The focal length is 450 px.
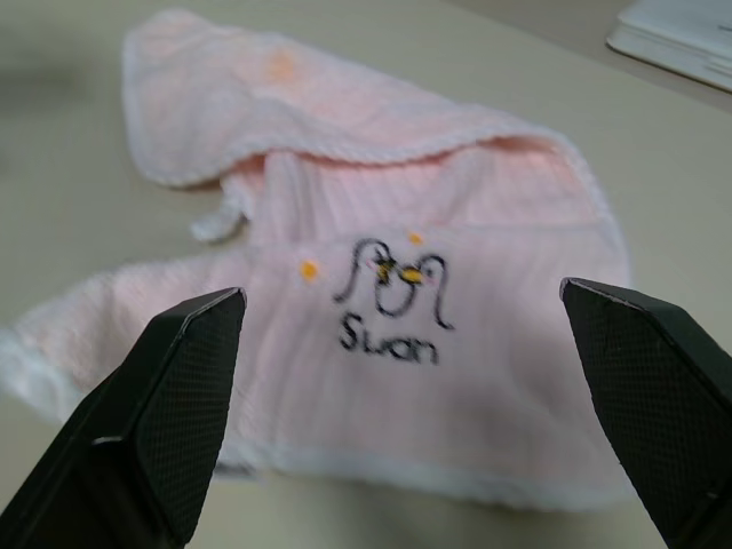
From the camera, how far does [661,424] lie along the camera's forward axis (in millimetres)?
69

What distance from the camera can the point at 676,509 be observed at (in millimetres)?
65

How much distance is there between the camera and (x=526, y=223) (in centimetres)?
21.6

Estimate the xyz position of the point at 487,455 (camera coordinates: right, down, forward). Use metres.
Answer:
(0.040, 0.058, 0.142)

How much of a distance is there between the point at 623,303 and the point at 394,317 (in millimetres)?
98

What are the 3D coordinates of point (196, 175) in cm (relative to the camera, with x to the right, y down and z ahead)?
(-8.4, -5.0, 23.0)

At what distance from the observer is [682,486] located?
0.06m

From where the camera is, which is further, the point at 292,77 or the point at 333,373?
the point at 292,77

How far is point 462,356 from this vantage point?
6.44 inches

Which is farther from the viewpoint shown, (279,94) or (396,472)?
(279,94)

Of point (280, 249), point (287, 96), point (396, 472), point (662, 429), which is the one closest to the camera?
point (662, 429)

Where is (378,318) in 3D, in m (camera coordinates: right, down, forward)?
(0.007, 0.017, 0.171)

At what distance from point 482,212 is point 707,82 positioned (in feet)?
0.89

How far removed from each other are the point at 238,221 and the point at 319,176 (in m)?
0.05

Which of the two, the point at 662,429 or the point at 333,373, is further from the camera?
the point at 333,373

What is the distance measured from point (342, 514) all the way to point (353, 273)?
0.281 ft

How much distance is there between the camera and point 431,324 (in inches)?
6.72

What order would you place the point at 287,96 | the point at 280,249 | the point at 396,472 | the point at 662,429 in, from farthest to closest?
the point at 287,96 → the point at 280,249 → the point at 396,472 → the point at 662,429

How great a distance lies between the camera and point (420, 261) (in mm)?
188

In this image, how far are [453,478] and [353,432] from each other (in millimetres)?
34

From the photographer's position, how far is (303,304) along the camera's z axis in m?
0.17

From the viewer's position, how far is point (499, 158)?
252mm

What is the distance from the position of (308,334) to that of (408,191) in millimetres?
102
